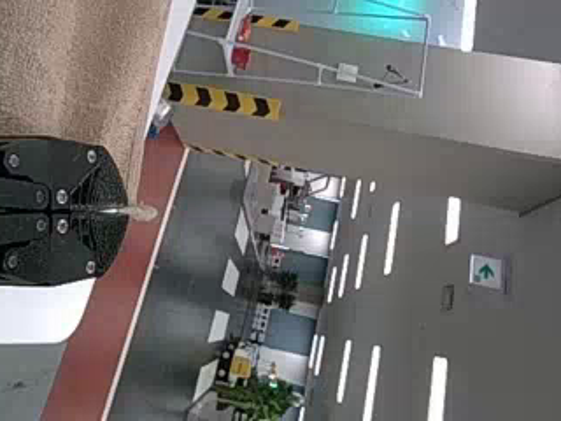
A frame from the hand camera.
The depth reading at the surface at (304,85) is 2.37 m.
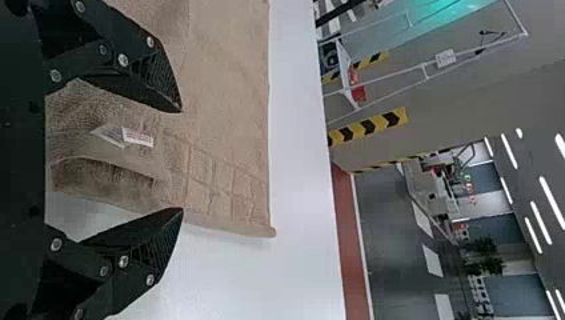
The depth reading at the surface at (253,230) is 0.31 m.
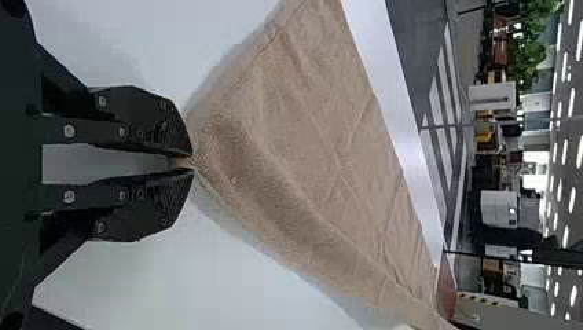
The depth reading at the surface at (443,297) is 5.15 m.
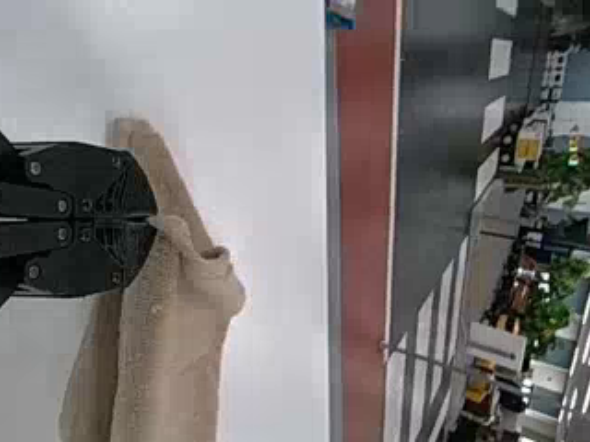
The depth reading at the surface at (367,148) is 2.64 m.
